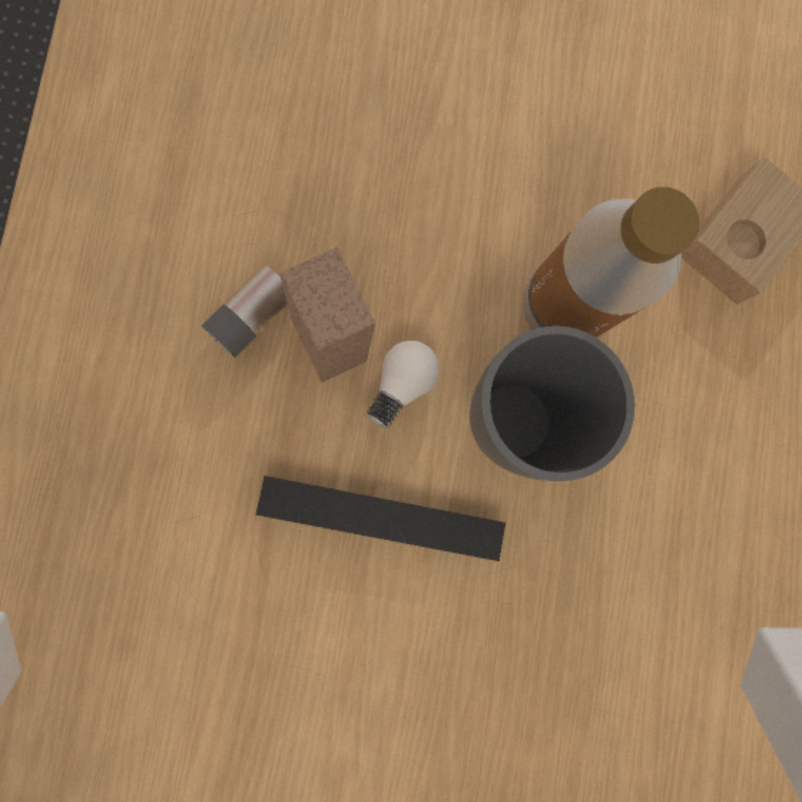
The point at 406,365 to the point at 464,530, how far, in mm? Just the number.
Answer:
98
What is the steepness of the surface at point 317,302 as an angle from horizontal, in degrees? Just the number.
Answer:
0
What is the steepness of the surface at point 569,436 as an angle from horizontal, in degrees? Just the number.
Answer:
80
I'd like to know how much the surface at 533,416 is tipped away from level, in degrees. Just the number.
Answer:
0
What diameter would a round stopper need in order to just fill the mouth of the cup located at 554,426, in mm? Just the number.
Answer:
65
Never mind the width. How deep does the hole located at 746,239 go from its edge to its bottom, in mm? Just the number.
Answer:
7
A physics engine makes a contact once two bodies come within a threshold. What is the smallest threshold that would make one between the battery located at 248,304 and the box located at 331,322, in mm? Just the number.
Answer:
7
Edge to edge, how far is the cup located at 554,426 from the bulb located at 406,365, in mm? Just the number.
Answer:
23
